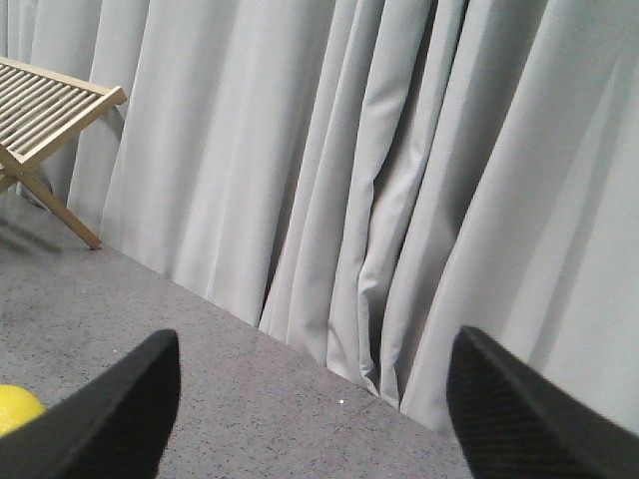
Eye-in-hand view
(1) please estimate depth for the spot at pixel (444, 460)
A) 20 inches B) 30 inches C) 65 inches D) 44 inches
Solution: A
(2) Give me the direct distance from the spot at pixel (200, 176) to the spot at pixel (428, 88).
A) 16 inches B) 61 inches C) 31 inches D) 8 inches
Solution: A
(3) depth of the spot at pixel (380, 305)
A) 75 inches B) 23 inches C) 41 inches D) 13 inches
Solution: B
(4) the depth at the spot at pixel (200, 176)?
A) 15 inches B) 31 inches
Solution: B
